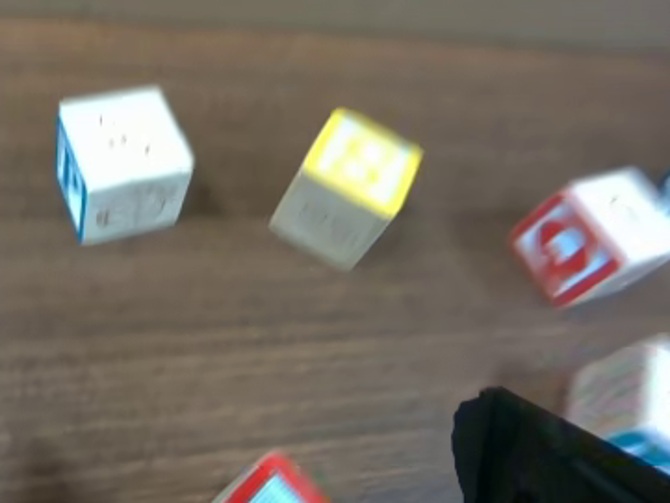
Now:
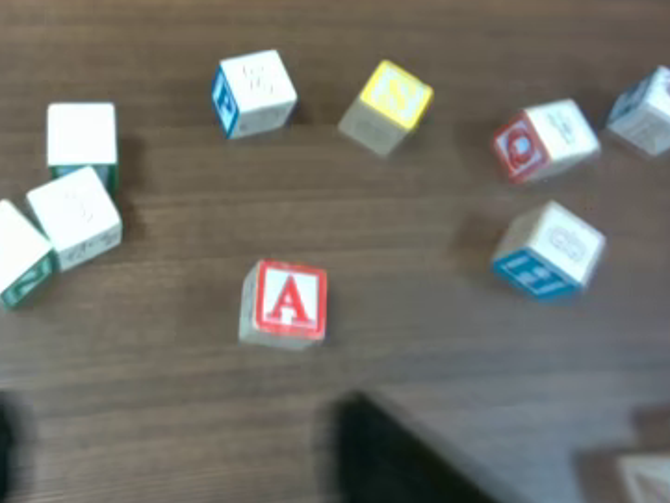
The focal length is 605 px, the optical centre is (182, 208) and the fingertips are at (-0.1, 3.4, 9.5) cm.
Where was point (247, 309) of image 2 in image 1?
out of view
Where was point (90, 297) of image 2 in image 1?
out of view
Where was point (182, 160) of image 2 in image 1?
out of view
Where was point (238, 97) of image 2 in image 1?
[86, 163]
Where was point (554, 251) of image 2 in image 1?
out of view
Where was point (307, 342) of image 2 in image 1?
out of view
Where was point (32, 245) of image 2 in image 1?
out of view
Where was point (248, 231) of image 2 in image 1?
[109, 416]
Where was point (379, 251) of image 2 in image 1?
[358, 441]
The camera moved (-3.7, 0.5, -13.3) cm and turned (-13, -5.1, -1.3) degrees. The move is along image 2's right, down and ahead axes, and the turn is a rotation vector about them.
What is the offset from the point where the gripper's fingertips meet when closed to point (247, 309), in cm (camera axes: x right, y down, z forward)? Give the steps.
Match in image 1: out of view, so can't triangulate
Depth by eye ≈ 26.1 cm
Right of the camera = (x − centre x) × depth / focal length = (247 − 182) × 26.1 / 605 = 2.8 cm
Down from the camera = (y − centre y) × depth / focal length = (309 − 208) × 26.1 / 605 = 4.4 cm
Offset = (right, down, depth) − fingertips = (2.8, 4.4, 26.1) − (-0.1, 3.4, 9.5) = (2.9, 1.0, 16.6) cm
Would the fingertips close on that exact spot? no
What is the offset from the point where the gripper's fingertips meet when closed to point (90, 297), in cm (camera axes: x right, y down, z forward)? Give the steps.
Match in image 1: out of view, so can't triangulate
Depth by eye ≈ 27.1 cm
Right of the camera = (x − centre x) × depth / focal length = (90 − 182) × 27.1 / 605 = -4.1 cm
Down from the camera = (y − centre y) × depth / focal length = (297 − 208) × 27.1 / 605 = 4.0 cm
Offset = (right, down, depth) − fingertips = (-4.1, 4.0, 27.1) − (-0.1, 3.4, 9.5) = (-4.0, 0.6, 17.6) cm
Would the fingertips close on that exact spot? no
